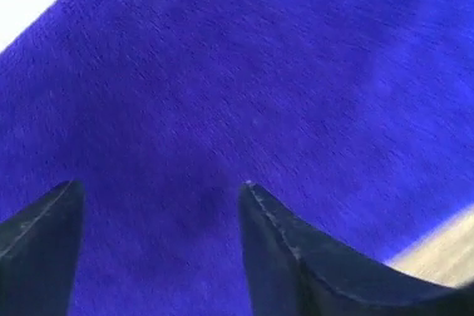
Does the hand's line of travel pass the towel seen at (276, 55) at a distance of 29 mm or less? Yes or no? No
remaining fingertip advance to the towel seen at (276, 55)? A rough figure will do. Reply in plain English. Along the tool axis, the towel seen at (276, 55) sits beyond the tool tip by 0.03 m.
